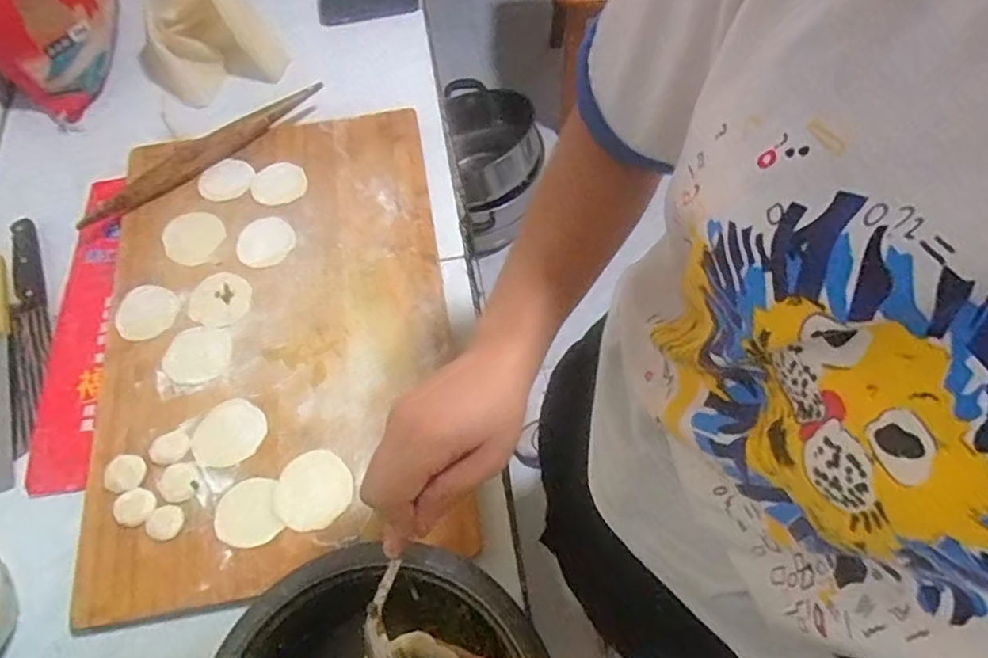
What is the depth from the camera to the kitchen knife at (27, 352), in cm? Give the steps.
Edge pixels: (31, 219), (26, 452)
True size across the view ≈ 26.9 cm
Size in pixels = √((31 - 26)² + (452 - 219)²) = 233 px
Focal length ≈ 630 px
Depth = focal length × true size / size in pixels = 630 × 26.9 / 233 = 72.7 cm
